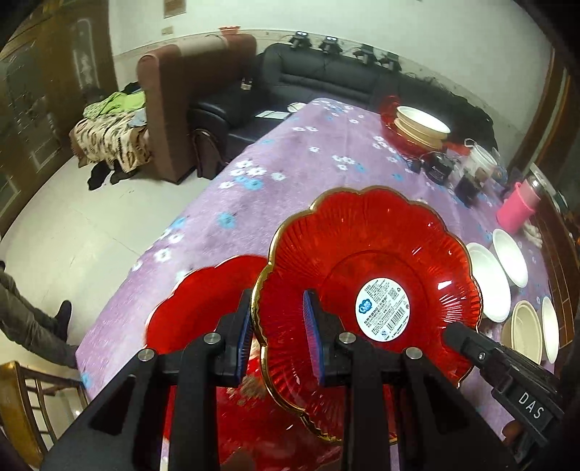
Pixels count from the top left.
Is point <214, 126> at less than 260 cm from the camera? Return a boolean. true
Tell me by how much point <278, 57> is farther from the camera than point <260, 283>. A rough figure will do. That's about 105 cm.
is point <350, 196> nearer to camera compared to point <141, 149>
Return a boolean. true
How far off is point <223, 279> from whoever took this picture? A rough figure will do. Estimated at 19 cm.
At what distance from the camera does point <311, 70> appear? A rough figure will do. 115 cm from the camera.
